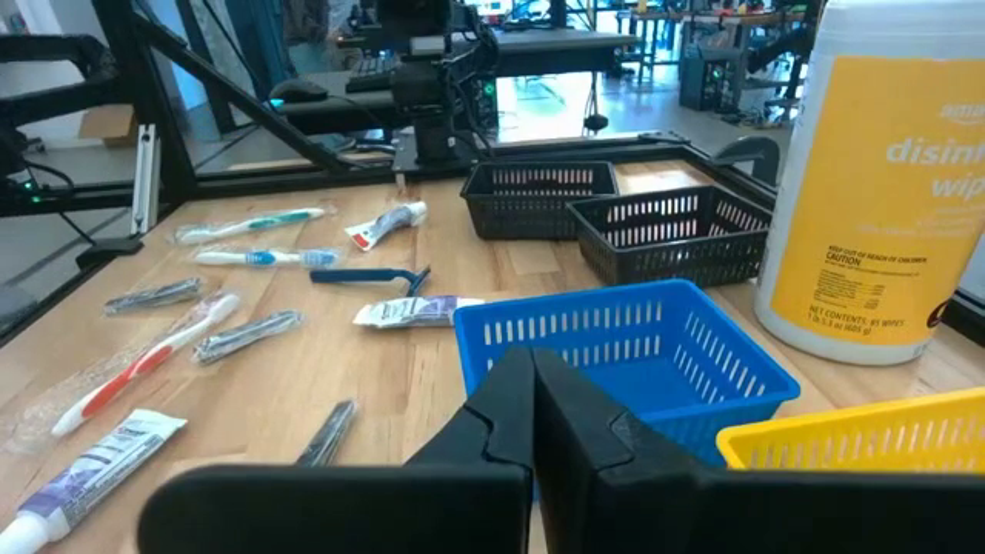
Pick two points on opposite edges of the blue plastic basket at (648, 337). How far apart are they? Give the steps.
True span ≈ 17.1 cm
Opposite edges: (471, 307), (789, 398)
Span in pixels = √((789 - 471)² + (398 - 307)²) = 331 px
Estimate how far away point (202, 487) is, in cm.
3.4
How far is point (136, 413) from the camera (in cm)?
30.5
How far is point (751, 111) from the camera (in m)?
4.12
